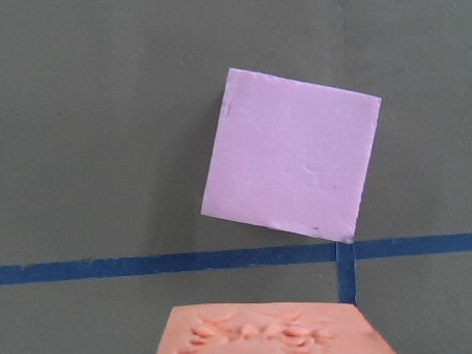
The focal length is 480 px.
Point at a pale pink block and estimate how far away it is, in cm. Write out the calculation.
Position in the image: (293, 144)
Endpoints: (214, 140), (365, 170)
Size in the image = √((365 - 214)² + (170 - 140)²) = 154 px
Real size ≈ 6.1 cm
Distance from the camera = focal length · real size / size in the image = 480 · 6.1 / 154 = 19.0 cm
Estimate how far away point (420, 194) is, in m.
0.255
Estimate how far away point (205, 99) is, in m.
0.249
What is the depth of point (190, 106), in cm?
24.9
